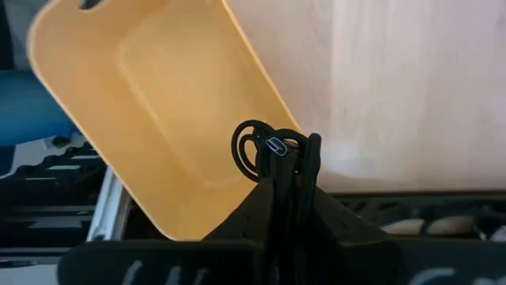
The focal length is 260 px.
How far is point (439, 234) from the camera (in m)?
0.264
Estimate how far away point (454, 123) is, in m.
0.246
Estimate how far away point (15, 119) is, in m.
0.453
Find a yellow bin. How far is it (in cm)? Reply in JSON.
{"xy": [148, 68], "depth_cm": 25.0}
